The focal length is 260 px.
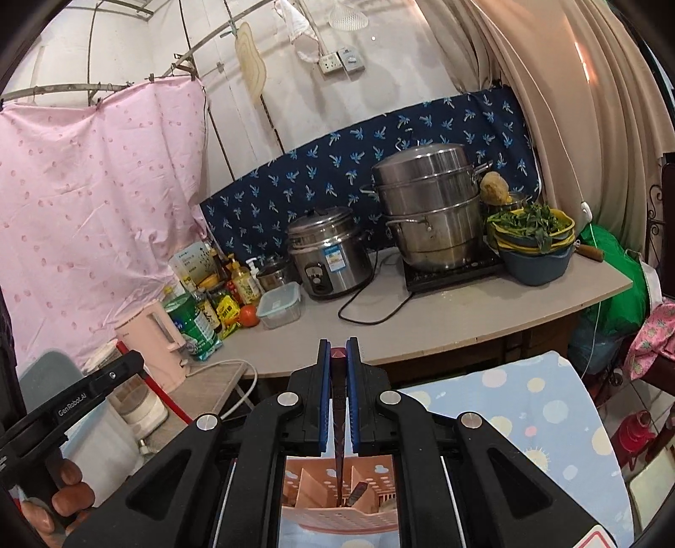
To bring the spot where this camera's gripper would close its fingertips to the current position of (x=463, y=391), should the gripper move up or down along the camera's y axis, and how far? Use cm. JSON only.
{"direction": "down", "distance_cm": 15.9}

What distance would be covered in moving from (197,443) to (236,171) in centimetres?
128.0

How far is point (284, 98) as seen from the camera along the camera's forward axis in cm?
92.4

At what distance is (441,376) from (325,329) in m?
0.343

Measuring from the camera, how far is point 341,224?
79.3cm

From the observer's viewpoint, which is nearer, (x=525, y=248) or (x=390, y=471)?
(x=390, y=471)

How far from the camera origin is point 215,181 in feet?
3.721

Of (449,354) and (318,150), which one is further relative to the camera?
(318,150)

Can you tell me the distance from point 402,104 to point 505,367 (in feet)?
3.328

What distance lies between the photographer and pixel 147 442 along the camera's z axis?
0.409m

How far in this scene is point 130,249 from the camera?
0.718 metres

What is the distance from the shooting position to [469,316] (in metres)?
0.541

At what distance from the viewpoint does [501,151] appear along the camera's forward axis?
725 mm

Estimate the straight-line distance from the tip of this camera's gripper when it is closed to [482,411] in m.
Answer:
0.368

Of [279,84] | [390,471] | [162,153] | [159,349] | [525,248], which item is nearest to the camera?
[390,471]

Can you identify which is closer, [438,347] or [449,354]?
[438,347]

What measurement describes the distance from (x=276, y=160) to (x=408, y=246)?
650mm

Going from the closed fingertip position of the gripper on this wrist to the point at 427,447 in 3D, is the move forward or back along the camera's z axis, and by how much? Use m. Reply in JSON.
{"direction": "back", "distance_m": 0.075}

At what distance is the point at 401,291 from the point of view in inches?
29.72

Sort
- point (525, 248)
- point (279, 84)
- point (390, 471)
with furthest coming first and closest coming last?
point (279, 84), point (525, 248), point (390, 471)

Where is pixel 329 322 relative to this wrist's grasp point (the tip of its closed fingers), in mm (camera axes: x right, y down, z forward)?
(-29, 75, 608)

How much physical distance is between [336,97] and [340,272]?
0.753m

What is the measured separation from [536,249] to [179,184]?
50.28 inches

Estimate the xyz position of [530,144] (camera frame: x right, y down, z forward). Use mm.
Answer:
(702, -510, 663)

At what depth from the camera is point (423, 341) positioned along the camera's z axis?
1.734 feet

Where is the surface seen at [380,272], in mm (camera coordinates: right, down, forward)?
(147, -37, 927)

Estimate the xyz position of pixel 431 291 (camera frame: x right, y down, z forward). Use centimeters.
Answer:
(25.5, 2.2, 69.4)
